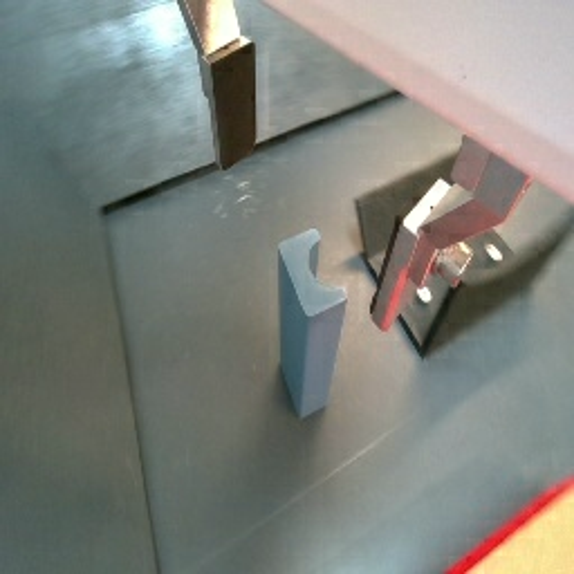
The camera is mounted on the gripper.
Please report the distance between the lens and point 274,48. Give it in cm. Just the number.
36.5

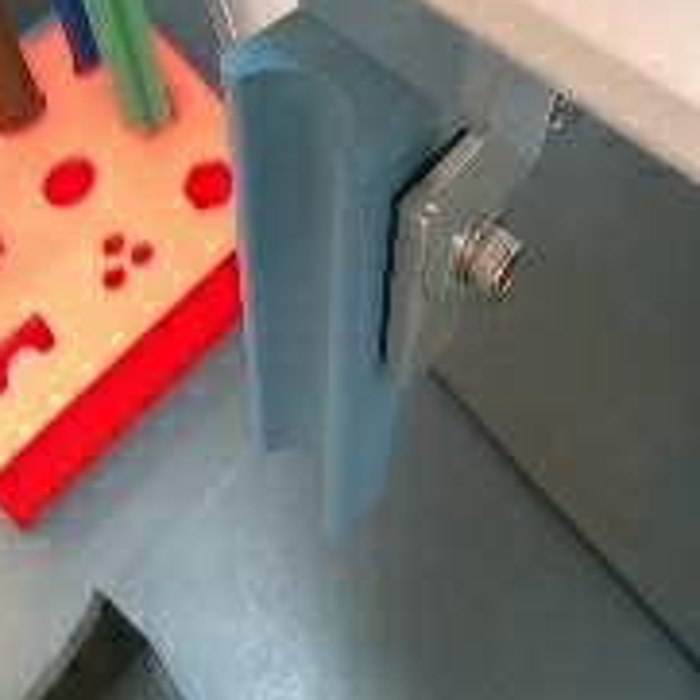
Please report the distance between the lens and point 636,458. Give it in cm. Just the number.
32.0

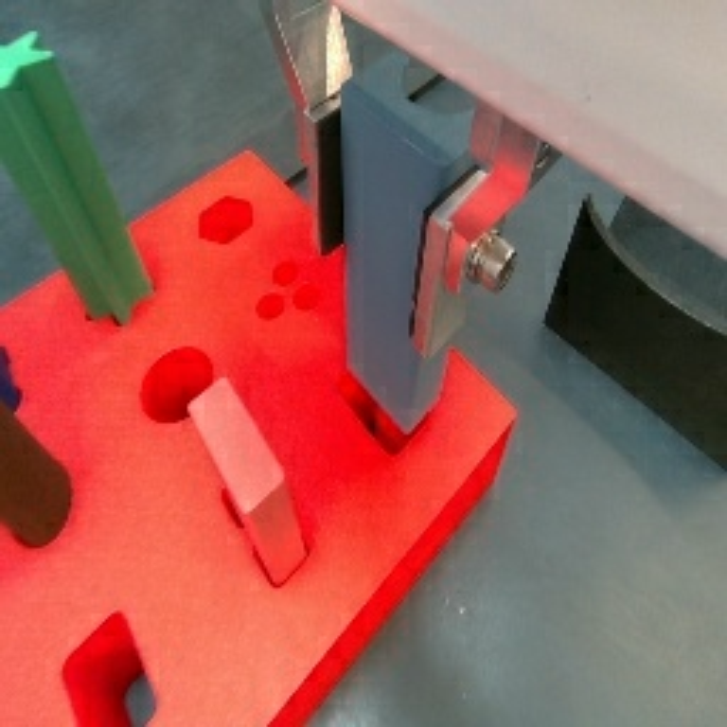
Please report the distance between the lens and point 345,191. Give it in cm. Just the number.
14.2

